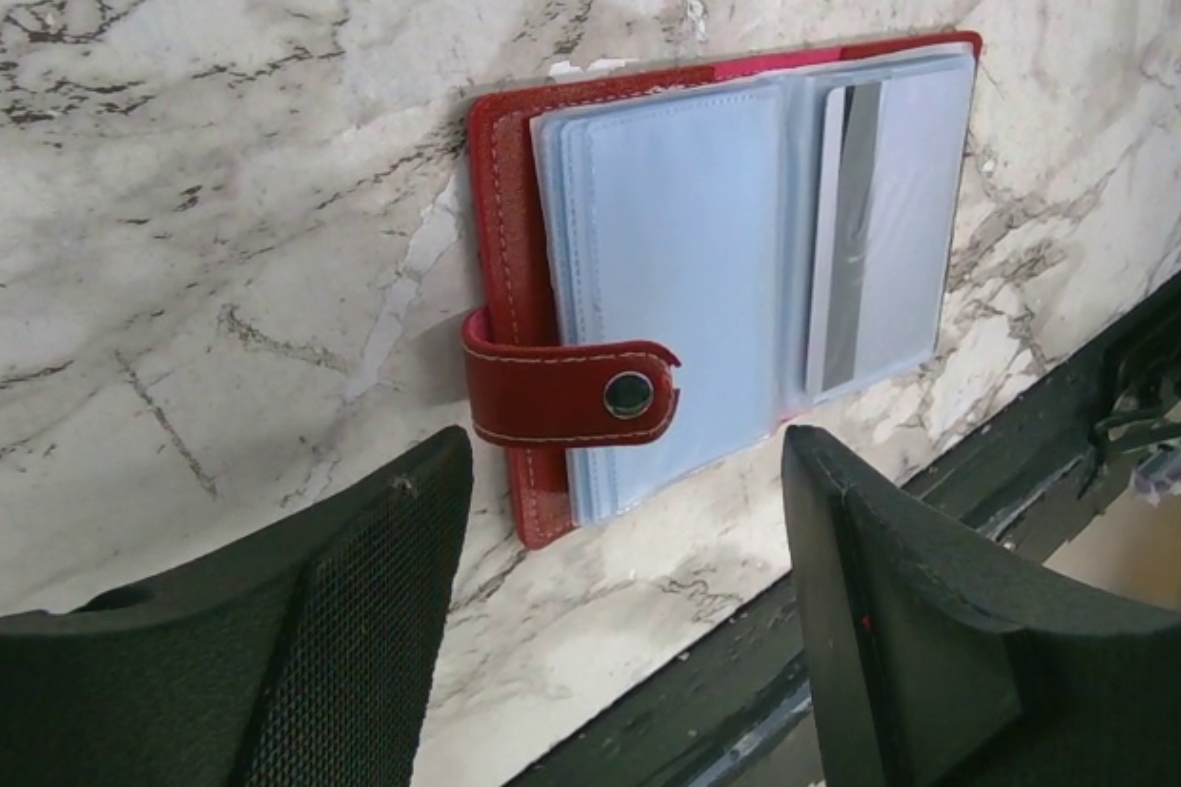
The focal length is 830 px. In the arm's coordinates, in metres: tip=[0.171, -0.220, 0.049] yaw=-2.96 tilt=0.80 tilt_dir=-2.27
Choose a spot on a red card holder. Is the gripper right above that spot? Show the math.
Red card holder: pixel (538, 382)
Spot straight below the gripper: (596, 422)
Error right in the picture ≈ -0.007 m
Error up in the picture ≈ 0.006 m
Picture right, in the arm's axes = (cos(yaw), sin(yaw)) = (cos(-2.96), sin(-2.96)) = (-0.984, -0.181)
Picture up, in the arm's axes = (-sin(yaw), cos(yaw)) = (0.181, -0.984)
Move = error right × picture right + error up × picture up = -0.007 × (-0.984, -0.181) + 0.006 × (0.181, -0.984) = (0.008, -0.005) m
Goal = tip + move = (0.171, -0.220) + (0.008, -0.005) = (0.179, -0.225) m
Distance to move = √(0.008² + (-0.005)²) = 0.009 m
Lined up (within 0.02 m)? 0.009 < 0.02, so yes
